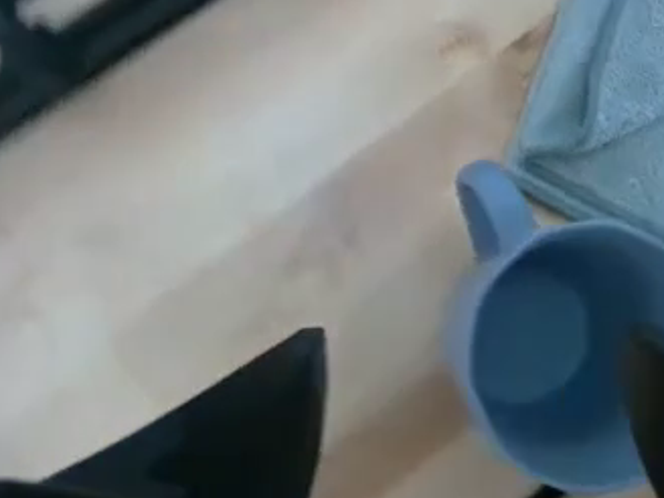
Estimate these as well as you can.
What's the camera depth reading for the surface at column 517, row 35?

308 millimeters.

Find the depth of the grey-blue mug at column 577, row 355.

293 millimeters.

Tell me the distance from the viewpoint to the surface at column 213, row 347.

300 millimeters.

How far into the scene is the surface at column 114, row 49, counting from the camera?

294 millimeters.

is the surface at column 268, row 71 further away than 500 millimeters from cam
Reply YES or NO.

NO.

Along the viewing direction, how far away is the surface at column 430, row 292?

302 millimeters.

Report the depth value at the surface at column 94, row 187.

303 millimeters.

